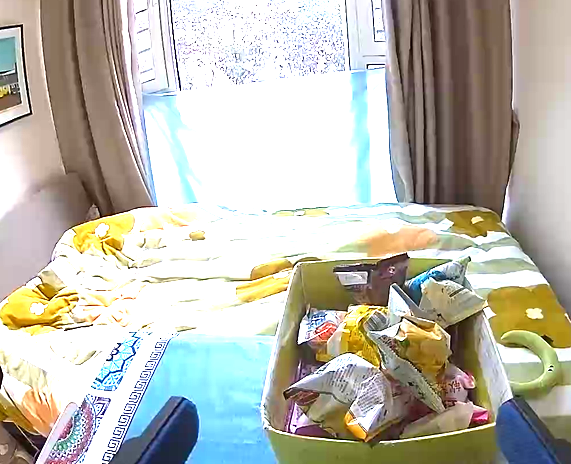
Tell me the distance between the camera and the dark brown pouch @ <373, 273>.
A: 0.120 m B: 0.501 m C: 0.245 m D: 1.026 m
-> B
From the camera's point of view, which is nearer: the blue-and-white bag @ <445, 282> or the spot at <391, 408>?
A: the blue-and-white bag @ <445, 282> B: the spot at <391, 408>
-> B
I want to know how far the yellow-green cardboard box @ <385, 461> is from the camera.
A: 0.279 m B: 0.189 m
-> A
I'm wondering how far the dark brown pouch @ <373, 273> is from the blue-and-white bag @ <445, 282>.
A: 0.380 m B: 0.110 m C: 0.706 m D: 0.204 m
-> B
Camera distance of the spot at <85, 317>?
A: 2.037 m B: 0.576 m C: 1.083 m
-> C
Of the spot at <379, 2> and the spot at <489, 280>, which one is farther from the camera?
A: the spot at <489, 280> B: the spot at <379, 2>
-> B
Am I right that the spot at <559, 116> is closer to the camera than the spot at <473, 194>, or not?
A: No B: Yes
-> B
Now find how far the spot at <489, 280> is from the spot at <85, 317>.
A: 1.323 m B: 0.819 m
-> A
